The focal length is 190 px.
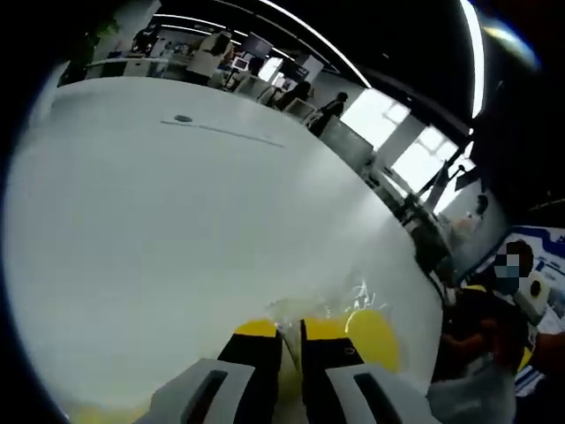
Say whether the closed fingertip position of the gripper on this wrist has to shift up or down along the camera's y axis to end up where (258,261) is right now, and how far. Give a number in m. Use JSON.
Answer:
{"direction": "up", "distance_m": 0.024}

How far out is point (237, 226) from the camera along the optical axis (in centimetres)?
17.3

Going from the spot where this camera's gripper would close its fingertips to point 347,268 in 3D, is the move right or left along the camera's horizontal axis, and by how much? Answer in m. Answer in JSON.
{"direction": "right", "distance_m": 0.073}

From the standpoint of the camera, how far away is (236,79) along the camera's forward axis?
5.801 feet

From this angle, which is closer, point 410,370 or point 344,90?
point 410,370

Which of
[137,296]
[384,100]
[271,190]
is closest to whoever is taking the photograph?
[137,296]

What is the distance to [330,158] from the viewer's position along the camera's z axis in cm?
65.0

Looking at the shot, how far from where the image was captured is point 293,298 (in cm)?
15.4

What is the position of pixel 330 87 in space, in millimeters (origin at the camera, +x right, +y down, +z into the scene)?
(1202, -4520, 4499)

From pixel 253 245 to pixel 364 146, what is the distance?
141.8 centimetres

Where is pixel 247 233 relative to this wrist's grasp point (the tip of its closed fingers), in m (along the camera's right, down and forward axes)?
(-0.040, -0.048, 0.050)

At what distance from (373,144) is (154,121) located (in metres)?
4.92

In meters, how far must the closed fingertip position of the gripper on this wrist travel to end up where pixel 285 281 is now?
0.04

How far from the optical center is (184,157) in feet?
0.64

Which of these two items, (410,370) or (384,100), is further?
(384,100)

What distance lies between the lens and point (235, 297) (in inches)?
4.94

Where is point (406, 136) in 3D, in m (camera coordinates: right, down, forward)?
(2.766, -2.288, 3.483)

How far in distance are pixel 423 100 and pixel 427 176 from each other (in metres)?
1.74

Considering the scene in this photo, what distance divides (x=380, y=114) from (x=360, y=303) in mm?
5272

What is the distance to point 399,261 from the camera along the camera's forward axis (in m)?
0.35

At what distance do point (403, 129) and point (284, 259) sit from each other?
4.98 m

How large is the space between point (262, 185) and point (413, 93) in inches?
173.96

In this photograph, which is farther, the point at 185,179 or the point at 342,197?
the point at 342,197

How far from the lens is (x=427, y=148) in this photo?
319.0cm

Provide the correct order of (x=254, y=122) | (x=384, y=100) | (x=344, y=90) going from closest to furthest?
(x=254, y=122) < (x=384, y=100) < (x=344, y=90)

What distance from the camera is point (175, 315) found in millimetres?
91

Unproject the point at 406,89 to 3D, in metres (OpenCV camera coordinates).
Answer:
(2.439, -3.018, 2.550)
